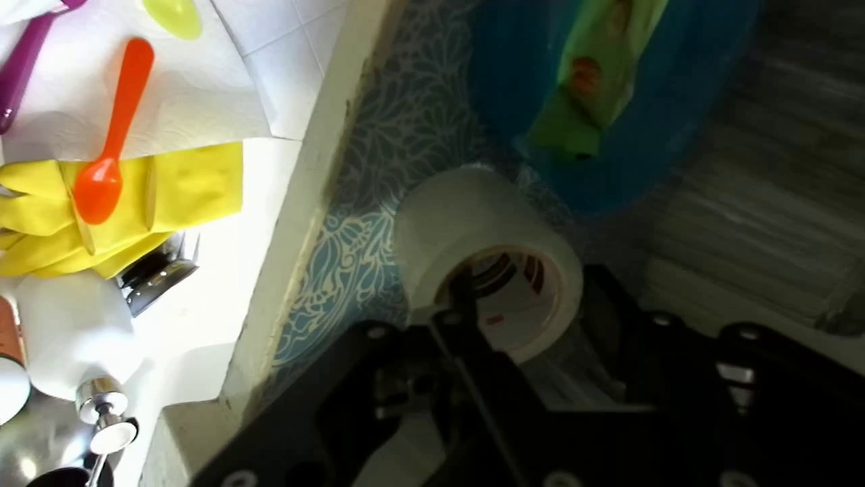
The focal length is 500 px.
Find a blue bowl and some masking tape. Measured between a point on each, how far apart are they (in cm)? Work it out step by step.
Blue bowl: pixel (507, 88), depth ≈ 16.2 cm
Masking tape: pixel (445, 210), depth ≈ 17.2 cm
Gap across the image ≈ 4.4 cm
Depth gap = 17.2 - 16.2 = 1.0 cm
Total distance = sqrt(gap across the image^2 + depth gap^2) = sqrt(4.4^2 + 1.0^2) = 4.5 cm
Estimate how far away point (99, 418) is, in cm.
36.3
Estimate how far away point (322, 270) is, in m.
0.180
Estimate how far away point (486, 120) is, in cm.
19.2
